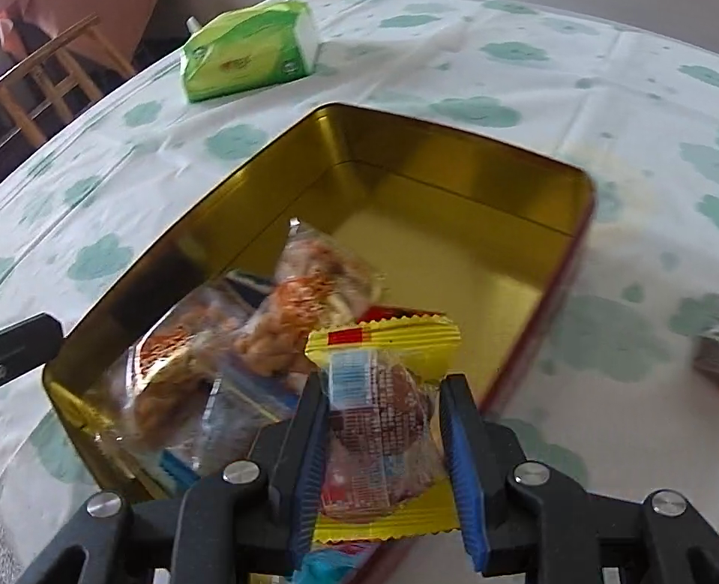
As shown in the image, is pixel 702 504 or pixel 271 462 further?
pixel 702 504

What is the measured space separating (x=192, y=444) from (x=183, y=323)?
0.188ft

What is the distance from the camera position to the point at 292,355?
0.586 feet

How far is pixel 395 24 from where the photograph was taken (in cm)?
46.6

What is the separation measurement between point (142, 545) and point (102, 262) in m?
0.292

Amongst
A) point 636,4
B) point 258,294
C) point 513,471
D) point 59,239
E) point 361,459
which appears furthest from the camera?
point 636,4

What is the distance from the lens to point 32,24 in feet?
5.051

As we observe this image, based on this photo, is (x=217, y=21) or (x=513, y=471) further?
(x=217, y=21)

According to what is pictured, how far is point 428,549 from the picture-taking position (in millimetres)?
160

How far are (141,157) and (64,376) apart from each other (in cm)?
26.0

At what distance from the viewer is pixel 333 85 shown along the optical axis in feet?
1.264

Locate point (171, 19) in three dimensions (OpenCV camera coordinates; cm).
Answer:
(-104.9, -145.5, 203.3)

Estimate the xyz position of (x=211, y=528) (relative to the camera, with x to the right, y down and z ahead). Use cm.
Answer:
(-2.4, 3.9, 6.5)

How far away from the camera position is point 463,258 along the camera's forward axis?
0.796 ft

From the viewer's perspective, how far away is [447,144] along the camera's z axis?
9.47 inches

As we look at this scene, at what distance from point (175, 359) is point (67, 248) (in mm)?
224

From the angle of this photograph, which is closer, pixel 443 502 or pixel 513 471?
pixel 513 471

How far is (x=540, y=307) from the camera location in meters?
0.159

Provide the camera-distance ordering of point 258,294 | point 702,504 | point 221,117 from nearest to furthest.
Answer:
point 702,504 → point 258,294 → point 221,117

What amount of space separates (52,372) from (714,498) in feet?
1.009

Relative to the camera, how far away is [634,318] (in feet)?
0.648

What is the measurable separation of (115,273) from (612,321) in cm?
31.1

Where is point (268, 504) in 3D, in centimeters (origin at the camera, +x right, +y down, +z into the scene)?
(-1.7, 3.8, 7.6)
